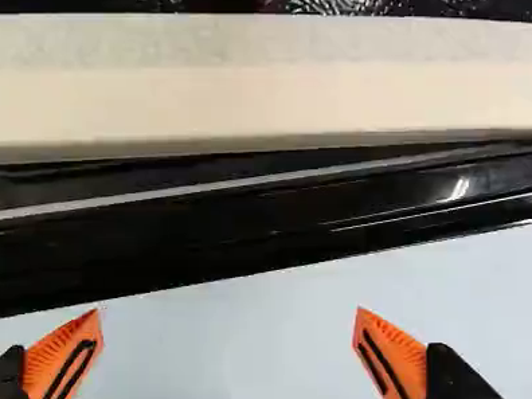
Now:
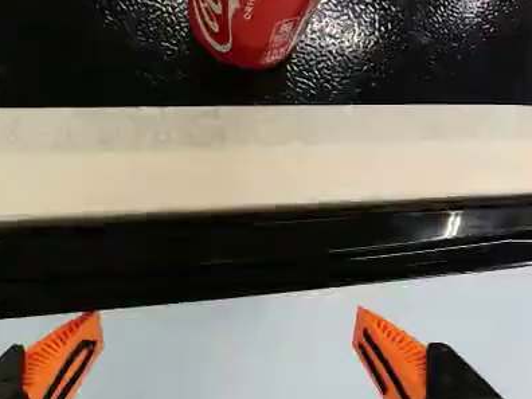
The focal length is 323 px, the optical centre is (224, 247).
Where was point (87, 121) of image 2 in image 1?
[64, 32]
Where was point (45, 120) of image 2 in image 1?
[13, 30]
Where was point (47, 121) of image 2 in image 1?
[16, 32]
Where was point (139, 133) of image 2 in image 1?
[125, 47]
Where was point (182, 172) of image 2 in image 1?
[176, 95]
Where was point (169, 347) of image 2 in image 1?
[171, 308]
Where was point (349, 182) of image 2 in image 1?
[370, 109]
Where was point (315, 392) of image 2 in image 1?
[313, 351]
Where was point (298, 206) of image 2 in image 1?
[310, 137]
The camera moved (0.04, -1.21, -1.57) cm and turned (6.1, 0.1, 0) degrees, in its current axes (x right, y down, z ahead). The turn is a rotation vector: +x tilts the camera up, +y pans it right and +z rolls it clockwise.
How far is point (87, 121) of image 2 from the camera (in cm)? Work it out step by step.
In image 1: (64, 32)
Lens distortion: small
Corrected for the turn = (64, 32) rotated by (-6.1, -0.1, 0) degrees = (73, 78)
Parallax in y = 78 - 121 = -43 px
Pixels from centre = 78 - 247 = -169 px
Depth = (focal length × move down - pixels from centre × move ahead) / parallax = (323 × (-1.21) - (-169) × (-1.57)) / (-43) = (-390.83 - 265.33) / (-43) = -656.16 / (-43) = 15.3 cm
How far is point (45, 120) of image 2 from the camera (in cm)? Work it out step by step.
In image 1: (13, 30)
Lens distortion: small
Corrected for the turn = (13, 30) rotated by (-6.1, -0.1, 0) degrees = (25, 77)
Parallax in y = 77 - 120 = -43 px
Pixels from centre = 77 - 247 = -170 px
Depth = (focal length × move down - pixels from centre × move ahead) / parallax = (323 × (-1.21) - (-170) × (-1.57)) / (-43) = (-390.83 - 266.9) / (-43) = -657.73 / (-43) = 15.3 cm
